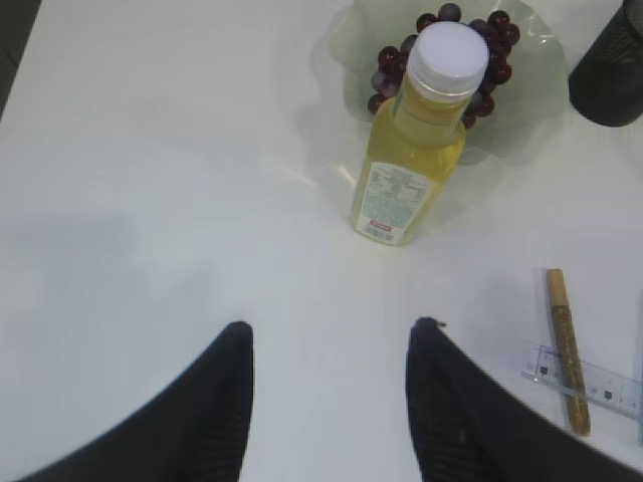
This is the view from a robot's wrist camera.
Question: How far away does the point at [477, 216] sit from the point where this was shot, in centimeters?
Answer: Roughly 45.0 centimeters.

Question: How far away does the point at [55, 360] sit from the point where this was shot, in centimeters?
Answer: Roughly 37.8 centimeters.

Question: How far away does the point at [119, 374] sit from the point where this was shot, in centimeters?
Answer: Roughly 37.7 centimeters.

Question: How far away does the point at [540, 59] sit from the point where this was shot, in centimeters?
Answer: Roughly 47.8 centimeters.

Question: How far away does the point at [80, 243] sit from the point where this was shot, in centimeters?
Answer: Roughly 41.7 centimeters.

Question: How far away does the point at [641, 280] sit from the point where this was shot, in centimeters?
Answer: Roughly 43.3 centimeters.

